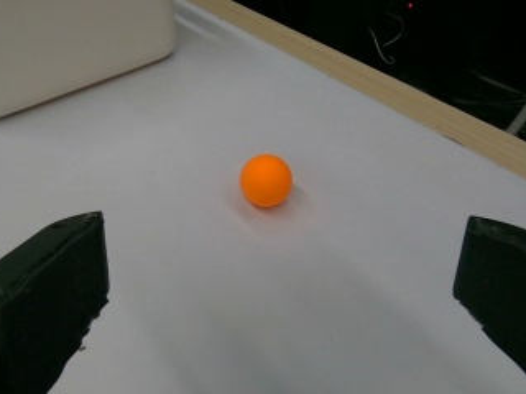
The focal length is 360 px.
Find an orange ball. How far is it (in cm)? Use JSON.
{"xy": [265, 176], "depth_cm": 25.6}
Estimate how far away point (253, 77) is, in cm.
40.9
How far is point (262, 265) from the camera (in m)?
0.247
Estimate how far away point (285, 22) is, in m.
1.375
